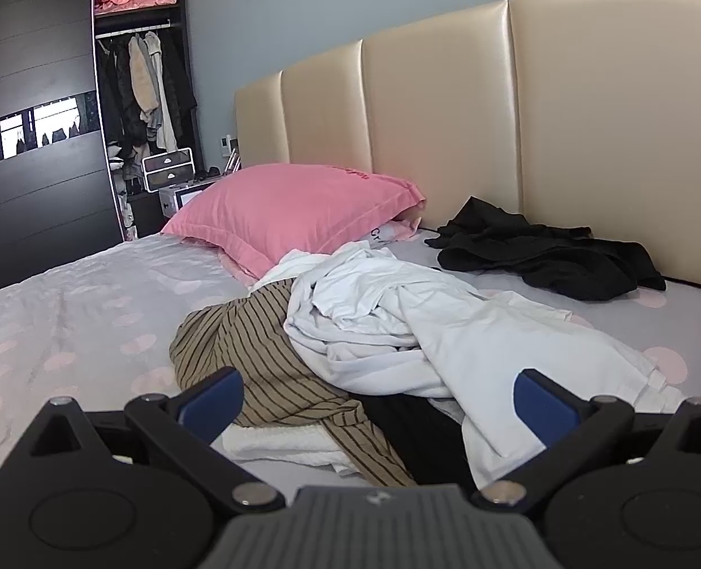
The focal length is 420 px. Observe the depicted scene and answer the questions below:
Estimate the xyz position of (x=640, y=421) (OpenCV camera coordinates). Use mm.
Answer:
(63, 31, 75)

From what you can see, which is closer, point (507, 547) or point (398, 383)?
point (507, 547)

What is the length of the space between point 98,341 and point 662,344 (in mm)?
922

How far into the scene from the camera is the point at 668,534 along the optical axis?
3.9 cm

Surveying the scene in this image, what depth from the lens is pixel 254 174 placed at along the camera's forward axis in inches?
44.02

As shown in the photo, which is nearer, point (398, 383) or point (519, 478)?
point (519, 478)

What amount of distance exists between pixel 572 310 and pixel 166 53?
265.4cm

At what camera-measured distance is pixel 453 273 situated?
0.779 meters

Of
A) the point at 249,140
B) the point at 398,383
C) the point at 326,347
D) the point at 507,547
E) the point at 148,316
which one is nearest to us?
the point at 507,547

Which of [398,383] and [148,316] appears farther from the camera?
[148,316]

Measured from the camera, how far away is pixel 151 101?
85.76 inches

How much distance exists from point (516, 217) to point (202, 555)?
2.781ft

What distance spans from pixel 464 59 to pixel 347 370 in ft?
2.382

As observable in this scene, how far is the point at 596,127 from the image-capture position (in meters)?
0.632

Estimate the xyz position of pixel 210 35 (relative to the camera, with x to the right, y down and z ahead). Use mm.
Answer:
(-793, -1345, 1950)

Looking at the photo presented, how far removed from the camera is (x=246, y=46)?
5.442 feet

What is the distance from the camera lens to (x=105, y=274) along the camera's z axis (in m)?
1.104

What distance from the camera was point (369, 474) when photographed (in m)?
0.344

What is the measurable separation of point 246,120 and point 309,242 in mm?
1019

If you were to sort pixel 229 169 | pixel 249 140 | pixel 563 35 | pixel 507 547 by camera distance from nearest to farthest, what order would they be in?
pixel 507 547 → pixel 563 35 → pixel 249 140 → pixel 229 169

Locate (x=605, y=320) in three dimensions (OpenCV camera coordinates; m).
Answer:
(0.366, 0.055, 0.536)

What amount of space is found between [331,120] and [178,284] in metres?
0.654

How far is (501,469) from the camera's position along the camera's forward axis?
287 millimetres
